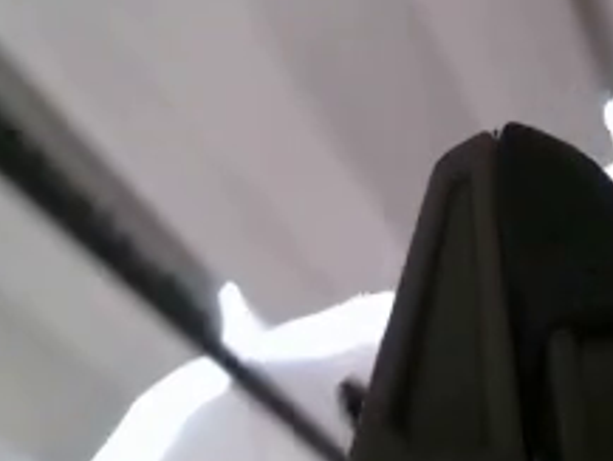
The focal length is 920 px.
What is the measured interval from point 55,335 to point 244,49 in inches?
18.08

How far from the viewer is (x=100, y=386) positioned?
4.136 ft

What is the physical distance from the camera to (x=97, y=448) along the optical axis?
1.323 metres

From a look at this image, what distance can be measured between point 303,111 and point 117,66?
0.658 feet

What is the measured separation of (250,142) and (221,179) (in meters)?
0.070

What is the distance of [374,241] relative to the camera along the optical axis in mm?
1179

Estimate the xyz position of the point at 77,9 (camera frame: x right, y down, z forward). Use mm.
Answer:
(-217, -214, 915)

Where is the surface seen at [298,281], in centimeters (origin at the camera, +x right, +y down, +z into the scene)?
(-0.7, 6.8, 125.2)

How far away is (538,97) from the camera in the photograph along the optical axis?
1.113 m

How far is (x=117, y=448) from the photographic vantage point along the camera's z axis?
133.6 centimetres

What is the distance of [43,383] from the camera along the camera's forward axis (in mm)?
1223

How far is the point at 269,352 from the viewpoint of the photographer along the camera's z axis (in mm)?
1322

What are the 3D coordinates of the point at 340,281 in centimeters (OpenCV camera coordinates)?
(5.0, 6.8, 124.9)

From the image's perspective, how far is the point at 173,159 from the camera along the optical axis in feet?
3.538

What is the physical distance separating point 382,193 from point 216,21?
308 mm

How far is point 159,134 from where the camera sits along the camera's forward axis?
1047mm
